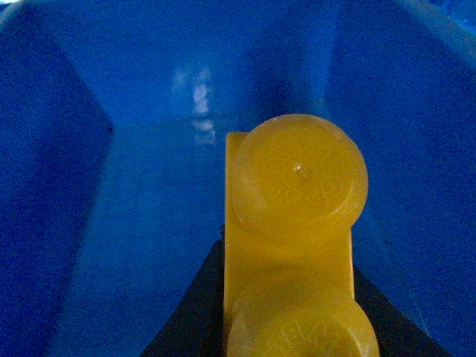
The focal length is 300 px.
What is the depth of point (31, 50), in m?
0.29
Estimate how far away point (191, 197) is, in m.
0.34
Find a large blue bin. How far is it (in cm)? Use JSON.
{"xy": [105, 176], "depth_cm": 36.8}
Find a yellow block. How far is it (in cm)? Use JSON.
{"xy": [298, 180], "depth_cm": 6.3}
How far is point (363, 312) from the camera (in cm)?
6.1
